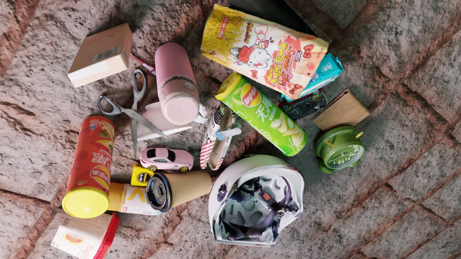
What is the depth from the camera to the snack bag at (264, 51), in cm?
59.5
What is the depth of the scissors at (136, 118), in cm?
63.3
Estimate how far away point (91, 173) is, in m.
0.584
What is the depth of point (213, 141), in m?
0.713
